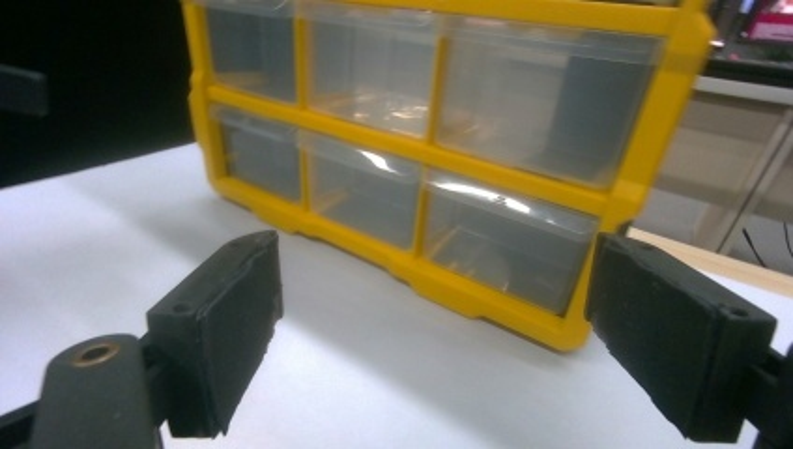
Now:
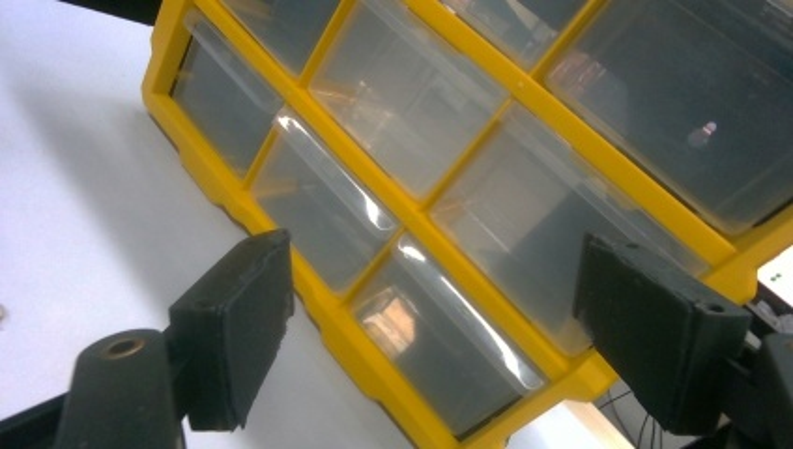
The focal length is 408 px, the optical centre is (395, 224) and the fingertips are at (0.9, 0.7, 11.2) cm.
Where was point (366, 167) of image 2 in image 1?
[370, 135]
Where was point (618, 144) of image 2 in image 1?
out of view
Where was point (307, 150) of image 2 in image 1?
[328, 149]
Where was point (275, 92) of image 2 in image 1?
[288, 124]
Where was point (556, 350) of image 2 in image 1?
[592, 190]
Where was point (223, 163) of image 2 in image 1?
[285, 201]
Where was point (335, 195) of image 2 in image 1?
[364, 171]
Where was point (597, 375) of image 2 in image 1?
[631, 186]
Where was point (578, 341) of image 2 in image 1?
[610, 173]
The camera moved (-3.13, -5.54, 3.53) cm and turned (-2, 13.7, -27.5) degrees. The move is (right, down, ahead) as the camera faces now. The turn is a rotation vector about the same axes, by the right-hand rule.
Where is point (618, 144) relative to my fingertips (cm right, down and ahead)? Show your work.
Match in image 1: out of view, so can't triangulate
Depth ≈ 19.2 cm
Right of the camera = (x − centre x) × depth ÷ focal length = (618 − 395) × 19.2 ÷ 408 = 10.5 cm
Down from the camera = (y − centre y) × depth ÷ focal length = (144 − 224) × 19.2 ÷ 408 = -3.8 cm
Offset = (right, down, depth) − fingertips = (10.5, -3.8, 19.2) − (0.9, 0.7, 11.2) = (9.6, -4.5, 8.0) cm
Would the fingertips close on that exact spot? no
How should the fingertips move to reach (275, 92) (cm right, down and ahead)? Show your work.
Match in image 1: (288, 124)
Lens distortion: small
Corrected for the turn = (288, 124) rotated by (2, -13.7, 27.5) degrees = (247, 34)
Shift in y = 34 − 92 = -58 px
Pixels from centre = 34 − 224 = -190 px
Depth = (focal length × move down − pixels from centre × move ahead) ÷ shift = (408 × (-5.54) − (-190) × 3.53) ÷ (-58) = (-2260.32 − (-670.7)) ÷ (-58) = -1589.62 ÷ (-58) = 27.4 cm
Right of the camera = (x − centre x) × depth ÷ focal length = (275 − 395) × 27.4 ÷ 408 = -8.1 cm
Down from the camera = (y − centre y) × depth ÷ focal length = (92 − 224) × 27.4 ÷ 408 = -8.9 cm
Offset = (right, down, depth) − fingertips = (-8.1, -8.9, 27.4) − (0.9, 0.7, 11.2) = (-9.0, -9.6, 16.2) cm
Would the fingertips close on that exact spot? no
